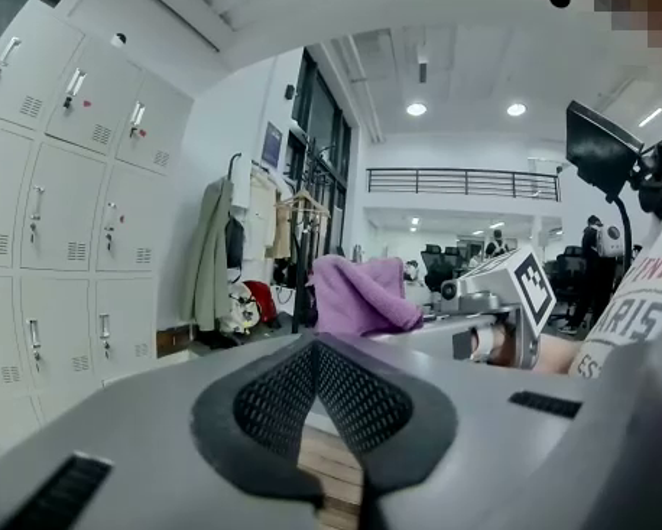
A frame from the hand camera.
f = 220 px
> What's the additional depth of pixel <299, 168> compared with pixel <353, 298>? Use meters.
3.24
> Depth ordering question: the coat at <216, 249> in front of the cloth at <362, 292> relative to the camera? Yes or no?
no
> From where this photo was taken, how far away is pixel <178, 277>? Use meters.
1.44
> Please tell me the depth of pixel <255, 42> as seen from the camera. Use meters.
1.11
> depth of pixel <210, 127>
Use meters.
1.40
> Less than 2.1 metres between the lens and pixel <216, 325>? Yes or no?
yes
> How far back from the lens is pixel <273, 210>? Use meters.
1.69
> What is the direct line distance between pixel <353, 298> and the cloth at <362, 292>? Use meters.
0.01
